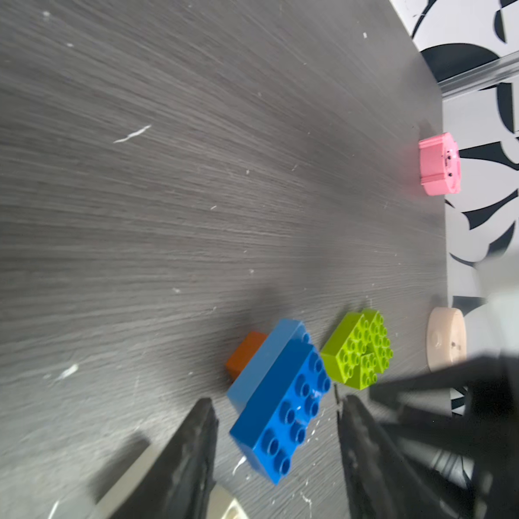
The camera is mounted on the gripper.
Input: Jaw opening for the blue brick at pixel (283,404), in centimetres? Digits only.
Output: 3.4
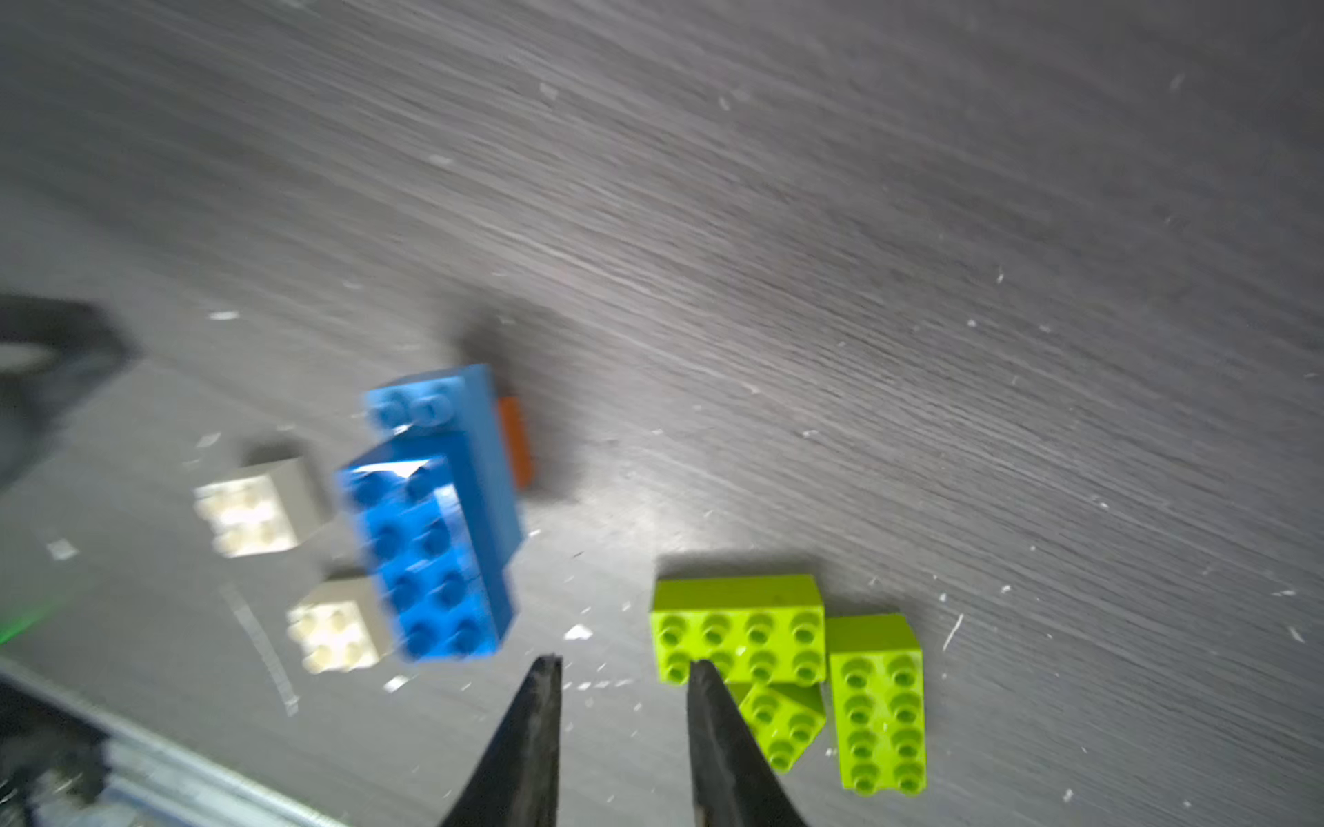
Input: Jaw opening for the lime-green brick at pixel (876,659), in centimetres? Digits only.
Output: 3.1
